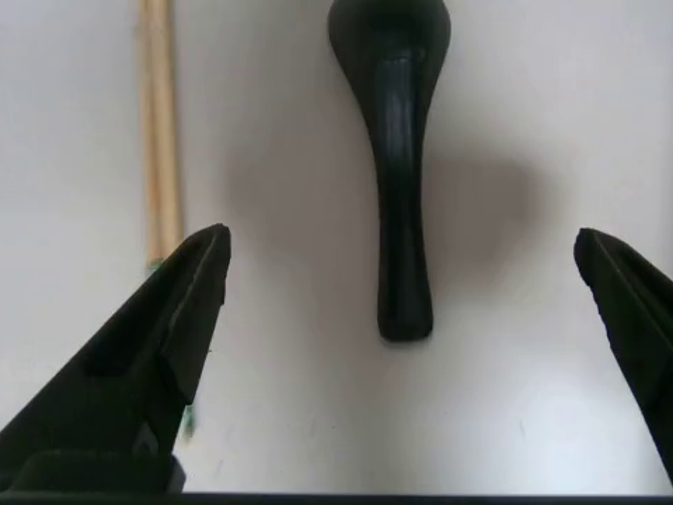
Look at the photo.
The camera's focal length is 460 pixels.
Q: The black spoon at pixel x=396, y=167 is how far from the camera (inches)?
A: I'd say 7.0 in.
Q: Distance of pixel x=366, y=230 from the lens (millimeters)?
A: I'd estimate 192 mm.
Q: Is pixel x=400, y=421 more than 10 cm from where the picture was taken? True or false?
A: True.
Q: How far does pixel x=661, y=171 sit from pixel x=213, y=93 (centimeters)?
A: It comes to 18.6 cm.
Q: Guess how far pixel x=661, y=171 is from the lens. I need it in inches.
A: The depth is 7.0 in.
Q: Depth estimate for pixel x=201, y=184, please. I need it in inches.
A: 7.8 in from the camera.
